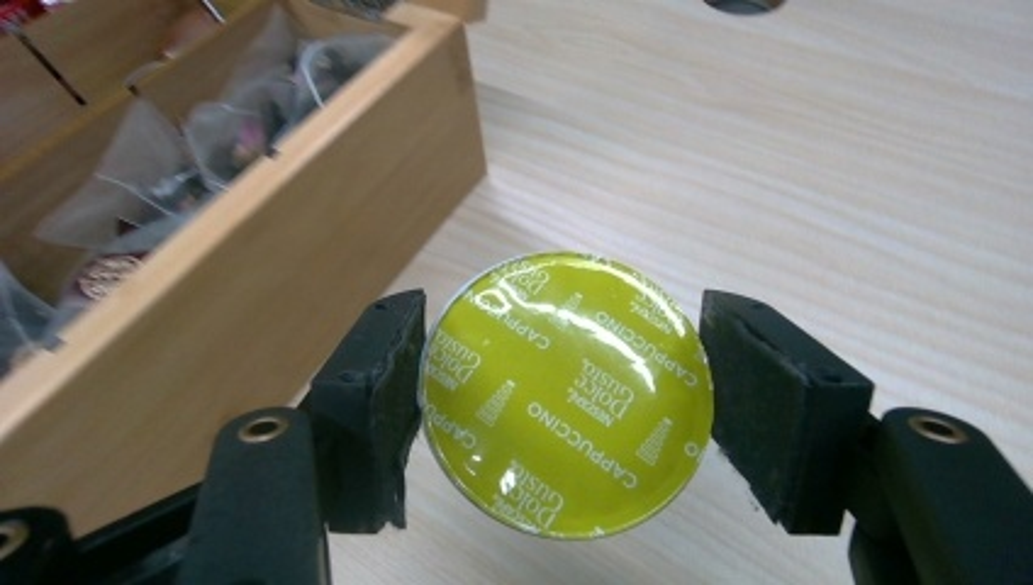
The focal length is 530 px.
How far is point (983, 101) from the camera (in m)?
0.24
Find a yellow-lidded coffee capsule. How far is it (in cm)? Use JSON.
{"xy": [564, 381], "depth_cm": 8.4}
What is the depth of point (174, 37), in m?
0.23
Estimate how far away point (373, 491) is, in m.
0.07
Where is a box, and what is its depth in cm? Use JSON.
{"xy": [198, 347], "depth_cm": 14.2}
